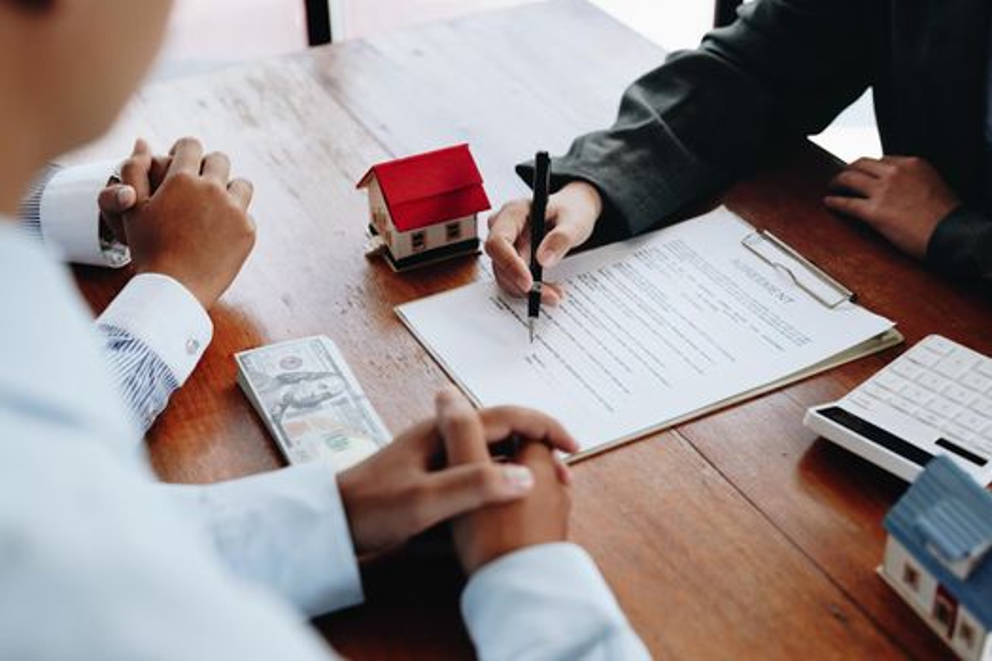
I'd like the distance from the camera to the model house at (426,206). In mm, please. It's 1166 mm away.
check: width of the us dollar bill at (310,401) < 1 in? No
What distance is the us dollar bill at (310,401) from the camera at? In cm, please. Depth: 104.7 cm.
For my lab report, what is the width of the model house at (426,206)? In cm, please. That'd be about 8.1 cm.
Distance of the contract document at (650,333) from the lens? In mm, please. 1103 mm.
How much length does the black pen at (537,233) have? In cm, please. Roughly 11.7 cm at its longest.
